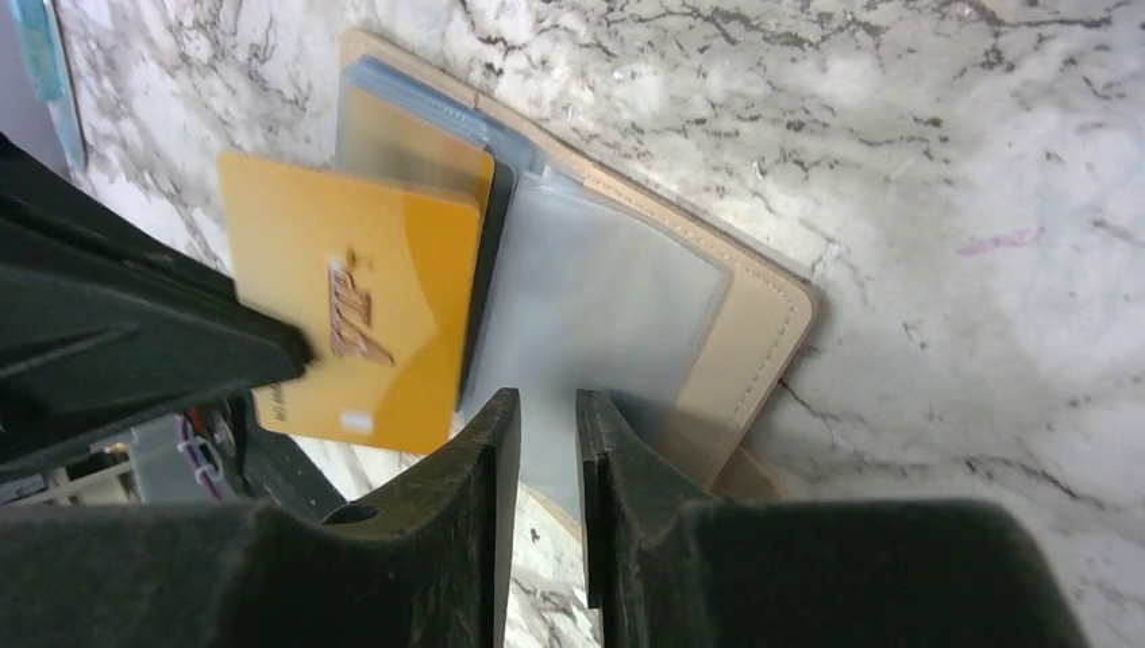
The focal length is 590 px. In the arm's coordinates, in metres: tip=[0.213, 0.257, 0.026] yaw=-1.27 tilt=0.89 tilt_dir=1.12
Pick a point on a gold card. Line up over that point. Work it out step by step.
Gold card: at (351, 249)
Where the gripper would land: (572, 389)
Offset right in the image ~ -0.026 m
Offset up in the image ~ 0.041 m
Image right, in the arm's axes = (cos(yaw), sin(yaw)) = (cos(-1.27), sin(-1.27)) = (0.296, -0.955)
Image up, in the arm's axes = (-sin(yaw), cos(yaw)) = (0.955, 0.296)
Move = offset right * image right + offset up * image up = -0.026 * (0.296, -0.955) + 0.041 * (0.955, 0.296) = (0.031, 0.037) m
Goal = tip + move = (0.213, 0.257) + (0.031, 0.037) = (0.244, 0.294) m
Length of the move = sqrt(0.031**2 + 0.037**2) = 0.048 m
Lined up already (within 0.02 m)? 0.048 >= 0.02, so no
